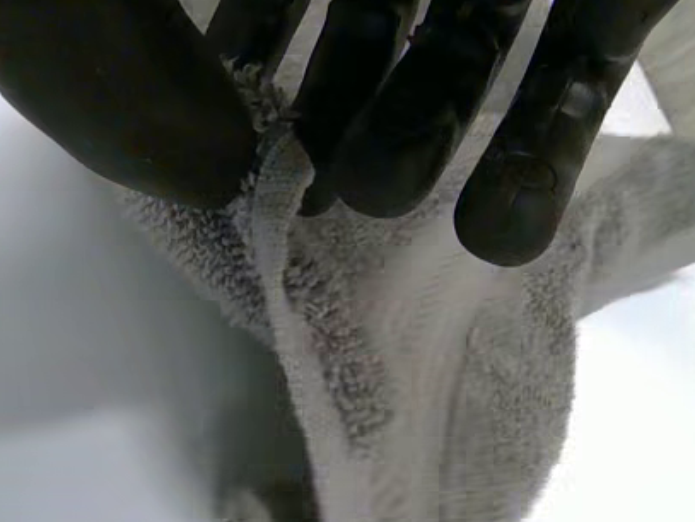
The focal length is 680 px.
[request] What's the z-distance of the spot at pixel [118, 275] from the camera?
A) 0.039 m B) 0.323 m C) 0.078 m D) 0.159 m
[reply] D)
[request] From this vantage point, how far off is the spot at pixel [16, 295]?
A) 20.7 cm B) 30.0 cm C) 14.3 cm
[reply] C)
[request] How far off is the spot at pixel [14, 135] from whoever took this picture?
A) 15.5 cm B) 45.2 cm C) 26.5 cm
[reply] A)
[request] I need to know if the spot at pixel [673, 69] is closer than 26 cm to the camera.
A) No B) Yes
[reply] A)
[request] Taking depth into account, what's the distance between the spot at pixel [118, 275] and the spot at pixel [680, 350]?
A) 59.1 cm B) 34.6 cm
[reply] B)
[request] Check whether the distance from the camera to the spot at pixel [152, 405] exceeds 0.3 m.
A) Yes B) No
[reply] B)
